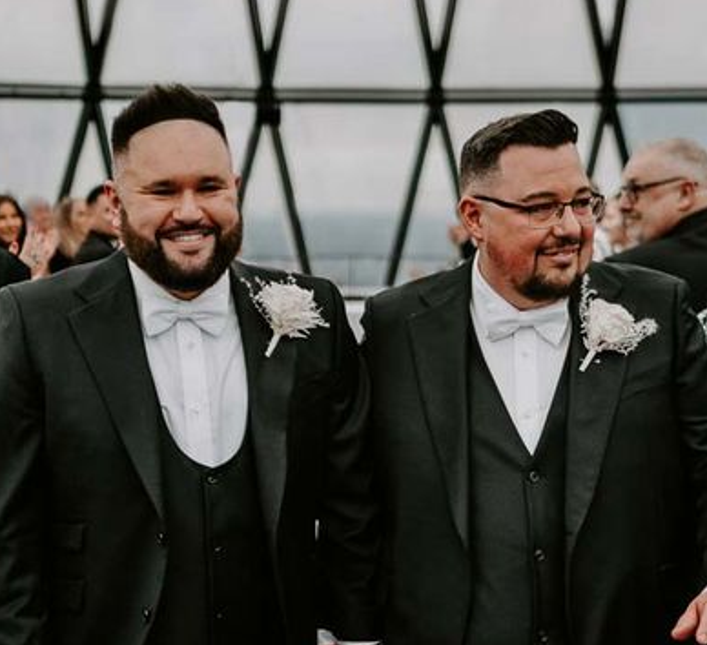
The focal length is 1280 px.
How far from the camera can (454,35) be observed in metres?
11.0

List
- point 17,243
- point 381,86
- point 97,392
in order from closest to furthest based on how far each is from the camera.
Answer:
point 97,392 → point 17,243 → point 381,86

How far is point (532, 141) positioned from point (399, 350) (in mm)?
441

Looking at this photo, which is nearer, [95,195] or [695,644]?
[695,644]

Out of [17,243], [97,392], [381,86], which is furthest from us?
[381,86]

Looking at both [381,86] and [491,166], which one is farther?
[381,86]

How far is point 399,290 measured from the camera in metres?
2.39

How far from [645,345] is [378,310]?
19.4 inches

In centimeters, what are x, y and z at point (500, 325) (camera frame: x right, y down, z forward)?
(26, 1, 231)

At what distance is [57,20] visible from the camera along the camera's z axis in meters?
10.8

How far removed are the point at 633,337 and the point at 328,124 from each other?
8.95m

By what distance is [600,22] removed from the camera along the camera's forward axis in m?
11.0

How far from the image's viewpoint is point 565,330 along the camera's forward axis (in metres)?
2.34

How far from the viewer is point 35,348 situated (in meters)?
2.24

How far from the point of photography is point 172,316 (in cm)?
231

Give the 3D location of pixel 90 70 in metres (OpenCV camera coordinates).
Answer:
(-2.20, -2.10, 10.84)

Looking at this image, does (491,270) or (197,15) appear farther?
(197,15)

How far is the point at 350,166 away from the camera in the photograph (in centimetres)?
1116

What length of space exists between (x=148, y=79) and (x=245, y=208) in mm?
1380

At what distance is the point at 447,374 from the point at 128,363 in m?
0.56

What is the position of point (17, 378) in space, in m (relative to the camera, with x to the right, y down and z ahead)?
(-0.58, 0.10, 2.22)

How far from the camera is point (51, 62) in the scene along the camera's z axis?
35.5ft

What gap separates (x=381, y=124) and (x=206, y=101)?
8.79 m
